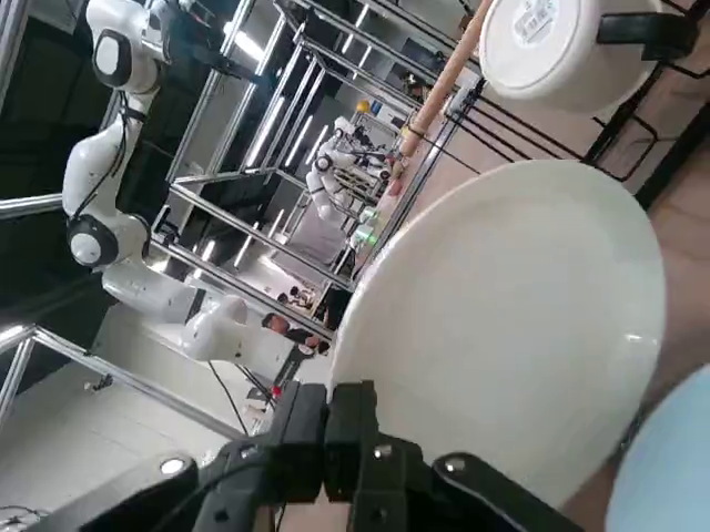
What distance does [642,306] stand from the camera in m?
0.202

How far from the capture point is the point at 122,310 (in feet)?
19.188

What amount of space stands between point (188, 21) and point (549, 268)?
0.937 metres

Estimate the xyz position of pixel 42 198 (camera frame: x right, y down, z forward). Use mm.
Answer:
(-1066, -243, 1436)

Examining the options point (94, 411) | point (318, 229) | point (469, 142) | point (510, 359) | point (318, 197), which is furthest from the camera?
point (318, 229)

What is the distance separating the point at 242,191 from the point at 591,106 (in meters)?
5.497

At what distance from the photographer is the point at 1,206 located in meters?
1.272

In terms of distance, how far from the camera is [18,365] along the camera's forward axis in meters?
1.804

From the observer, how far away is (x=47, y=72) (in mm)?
2993

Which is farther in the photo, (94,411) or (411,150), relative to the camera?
(94,411)

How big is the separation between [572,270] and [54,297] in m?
5.414

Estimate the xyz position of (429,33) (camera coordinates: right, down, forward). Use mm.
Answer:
(259, -859, 1544)

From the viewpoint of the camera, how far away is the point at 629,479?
193mm

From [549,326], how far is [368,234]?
274.9 centimetres

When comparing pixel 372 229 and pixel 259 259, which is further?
pixel 259 259

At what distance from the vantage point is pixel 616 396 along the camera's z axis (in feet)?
0.701

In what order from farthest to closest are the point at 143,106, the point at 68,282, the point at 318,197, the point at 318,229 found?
the point at 318,229
the point at 68,282
the point at 318,197
the point at 143,106

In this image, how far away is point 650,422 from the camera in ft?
0.650

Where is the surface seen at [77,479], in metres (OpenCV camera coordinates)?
(-3.020, 2.245, 4.565)

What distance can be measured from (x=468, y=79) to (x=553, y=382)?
7.330 feet

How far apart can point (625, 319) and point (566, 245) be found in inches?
2.22

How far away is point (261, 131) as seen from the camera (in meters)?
4.683

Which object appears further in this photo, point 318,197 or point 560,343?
point 318,197
